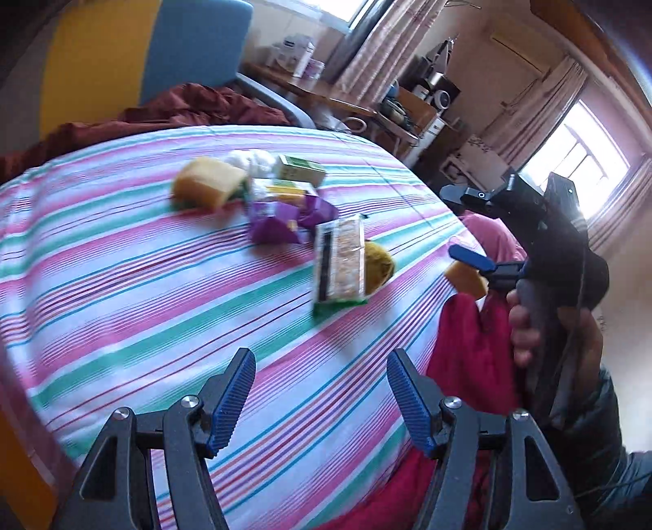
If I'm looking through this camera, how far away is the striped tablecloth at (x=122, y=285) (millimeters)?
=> 159 mm
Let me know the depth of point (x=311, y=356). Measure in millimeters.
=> 205 mm
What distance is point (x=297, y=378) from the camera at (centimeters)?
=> 18.8 cm
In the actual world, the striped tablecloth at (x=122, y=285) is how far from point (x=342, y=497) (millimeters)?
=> 242 mm
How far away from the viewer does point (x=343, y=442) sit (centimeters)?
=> 17.0 cm
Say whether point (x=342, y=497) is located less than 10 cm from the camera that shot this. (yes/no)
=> no
